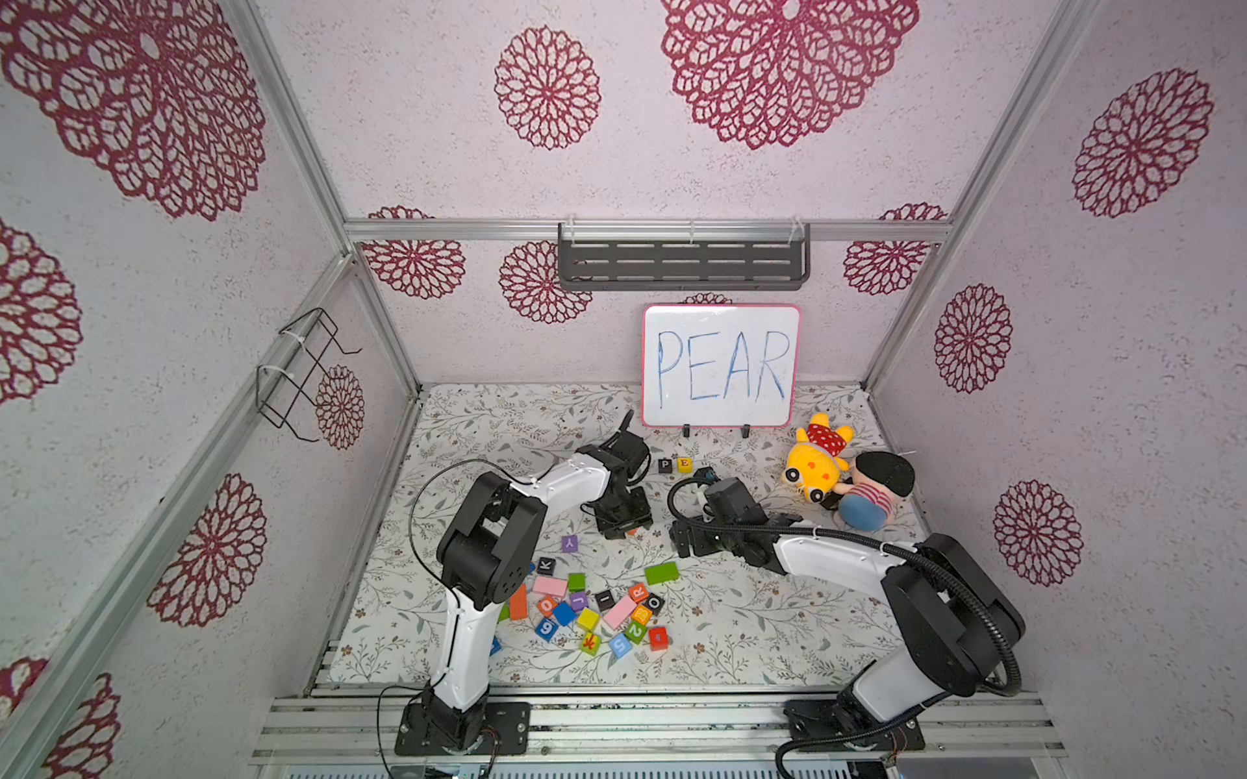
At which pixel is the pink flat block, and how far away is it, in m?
(554, 585), 0.894 m
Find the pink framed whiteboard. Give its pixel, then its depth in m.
(705, 365), 1.086 m
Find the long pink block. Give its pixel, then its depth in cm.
(622, 609), 87.0 cm
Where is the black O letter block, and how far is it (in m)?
(654, 602), 0.872 m
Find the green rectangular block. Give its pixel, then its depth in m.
(664, 572), 0.922 m
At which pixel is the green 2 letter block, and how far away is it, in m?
(635, 631), 0.839 m
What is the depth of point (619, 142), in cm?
84.3
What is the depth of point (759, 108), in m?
0.806
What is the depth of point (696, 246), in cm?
96.0
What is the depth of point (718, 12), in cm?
71.0
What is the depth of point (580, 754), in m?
0.741
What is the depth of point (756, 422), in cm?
113.0
